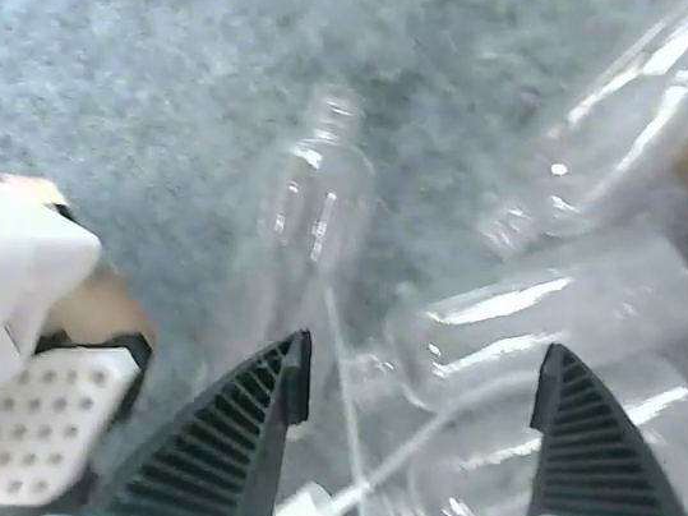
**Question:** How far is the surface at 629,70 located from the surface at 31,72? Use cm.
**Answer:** 22.4 cm

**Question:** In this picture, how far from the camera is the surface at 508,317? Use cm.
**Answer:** 21.2 cm

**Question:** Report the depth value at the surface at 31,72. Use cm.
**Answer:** 22.4 cm

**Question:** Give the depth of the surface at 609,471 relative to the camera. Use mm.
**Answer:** 89 mm

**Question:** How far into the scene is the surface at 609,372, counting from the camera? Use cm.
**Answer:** 21.1 cm

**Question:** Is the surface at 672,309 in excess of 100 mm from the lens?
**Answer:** yes

